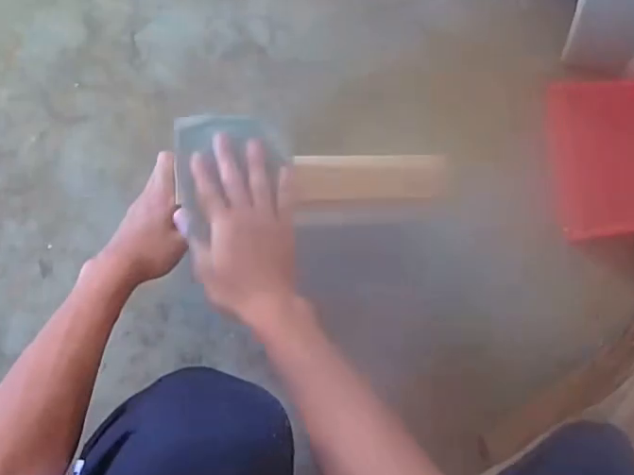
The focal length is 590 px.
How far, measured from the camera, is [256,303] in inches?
19.05

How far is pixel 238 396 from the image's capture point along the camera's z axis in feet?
1.252

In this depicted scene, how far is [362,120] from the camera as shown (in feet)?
2.716

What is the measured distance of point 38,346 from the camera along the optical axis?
1.339 ft

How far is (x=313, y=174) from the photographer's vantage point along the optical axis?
2.611 feet

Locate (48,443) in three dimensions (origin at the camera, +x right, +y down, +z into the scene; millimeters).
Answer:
(-186, 150, 366)

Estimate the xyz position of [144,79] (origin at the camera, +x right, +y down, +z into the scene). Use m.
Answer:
(-0.235, -0.222, 0.766)

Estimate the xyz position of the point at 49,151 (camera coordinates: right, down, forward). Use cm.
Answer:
(-35.6, -11.6, 71.9)

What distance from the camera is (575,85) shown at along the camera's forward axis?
869 mm

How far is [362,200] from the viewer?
0.804 m

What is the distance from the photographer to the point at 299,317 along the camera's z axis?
485mm

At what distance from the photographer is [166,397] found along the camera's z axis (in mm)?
379
